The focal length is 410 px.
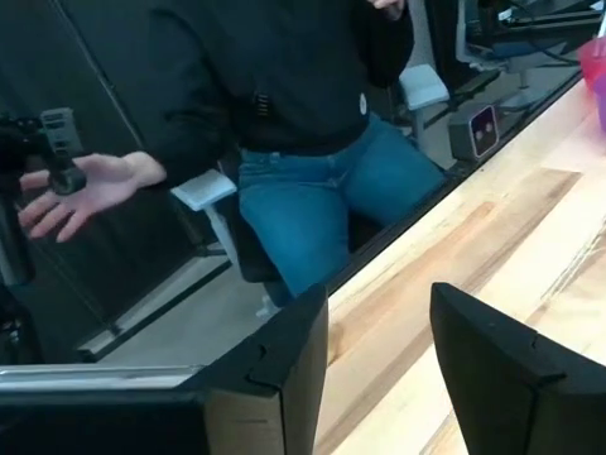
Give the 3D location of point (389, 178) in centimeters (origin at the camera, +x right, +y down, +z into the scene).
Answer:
(14.7, -8.2, 68.1)

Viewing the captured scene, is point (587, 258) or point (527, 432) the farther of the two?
point (587, 258)

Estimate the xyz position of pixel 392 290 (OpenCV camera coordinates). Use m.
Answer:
(0.069, 0.048, 0.313)

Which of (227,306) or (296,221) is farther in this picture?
(227,306)

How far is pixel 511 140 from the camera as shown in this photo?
0.43 meters

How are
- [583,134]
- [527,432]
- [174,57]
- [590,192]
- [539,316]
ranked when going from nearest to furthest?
1. [527,432]
2. [539,316]
3. [590,192]
4. [583,134]
5. [174,57]

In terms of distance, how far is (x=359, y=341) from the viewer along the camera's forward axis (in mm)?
284

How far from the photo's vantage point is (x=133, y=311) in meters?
2.04

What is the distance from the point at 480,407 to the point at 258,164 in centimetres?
64.4

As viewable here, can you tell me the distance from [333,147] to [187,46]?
0.860ft

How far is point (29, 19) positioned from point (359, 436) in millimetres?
1749

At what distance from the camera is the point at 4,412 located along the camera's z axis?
0.04 metres

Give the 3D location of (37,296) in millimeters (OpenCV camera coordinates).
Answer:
(-1108, 290, 1834)

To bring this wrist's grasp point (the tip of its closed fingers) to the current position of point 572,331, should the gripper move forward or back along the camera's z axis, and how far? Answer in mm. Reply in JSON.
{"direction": "forward", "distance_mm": 121}

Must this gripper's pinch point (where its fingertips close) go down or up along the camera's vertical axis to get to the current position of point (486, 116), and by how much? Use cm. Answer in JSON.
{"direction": "up", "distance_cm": 13.1}

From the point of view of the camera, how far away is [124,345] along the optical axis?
70.73 inches

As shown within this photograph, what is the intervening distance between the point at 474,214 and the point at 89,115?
5.390 feet

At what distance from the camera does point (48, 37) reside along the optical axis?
149.8 cm

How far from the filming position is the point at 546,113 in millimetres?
460

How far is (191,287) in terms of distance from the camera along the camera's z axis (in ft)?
6.58

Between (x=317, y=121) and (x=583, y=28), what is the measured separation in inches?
18.78

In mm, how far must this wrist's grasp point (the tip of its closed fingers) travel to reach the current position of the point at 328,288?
237

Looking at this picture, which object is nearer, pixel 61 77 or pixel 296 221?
pixel 296 221

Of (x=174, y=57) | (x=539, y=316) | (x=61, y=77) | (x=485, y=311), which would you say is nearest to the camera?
(x=485, y=311)

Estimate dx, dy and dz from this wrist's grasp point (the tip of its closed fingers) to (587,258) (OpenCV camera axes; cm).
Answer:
(17.7, 0.3, 16.0)

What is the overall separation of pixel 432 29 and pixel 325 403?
9.528ft

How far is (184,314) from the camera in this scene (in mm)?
1833
